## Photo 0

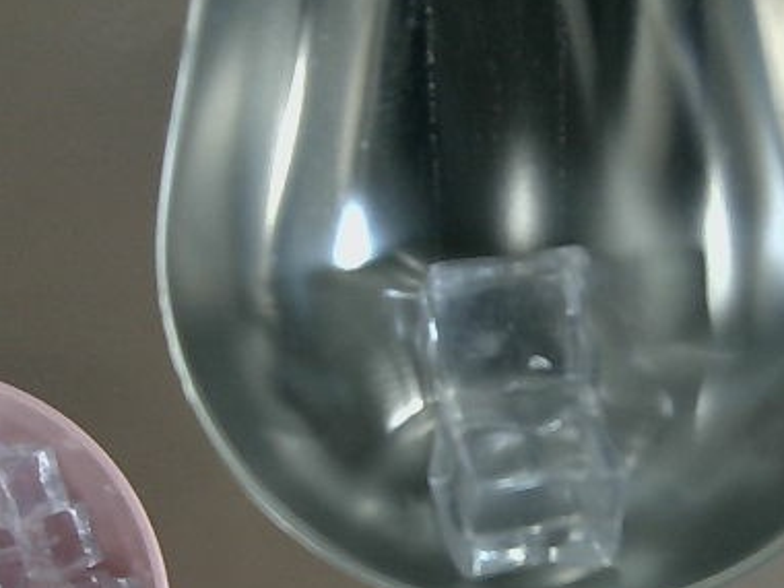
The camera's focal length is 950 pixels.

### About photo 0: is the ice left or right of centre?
right

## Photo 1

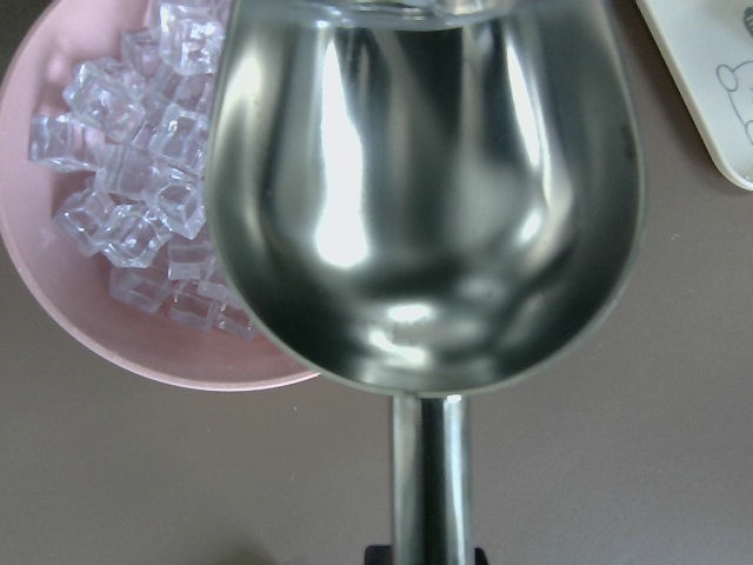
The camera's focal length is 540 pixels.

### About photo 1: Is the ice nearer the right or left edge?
left

